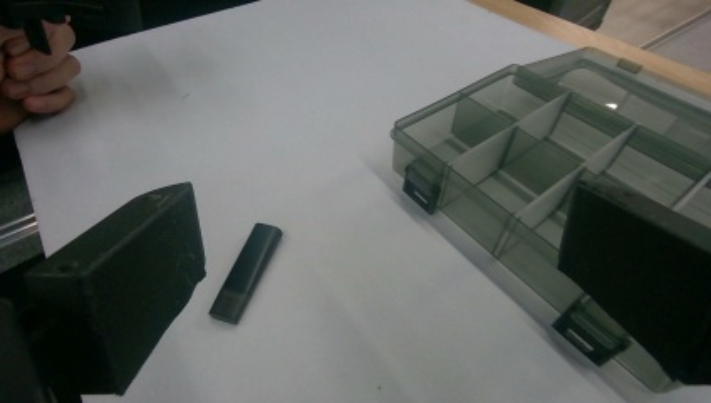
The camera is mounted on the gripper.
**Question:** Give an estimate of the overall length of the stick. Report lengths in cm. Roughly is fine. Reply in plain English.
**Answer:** Approximately 6 centimetres.

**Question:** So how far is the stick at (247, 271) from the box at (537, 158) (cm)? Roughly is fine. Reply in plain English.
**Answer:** 19 centimetres

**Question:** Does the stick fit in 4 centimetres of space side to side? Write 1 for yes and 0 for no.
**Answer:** 1

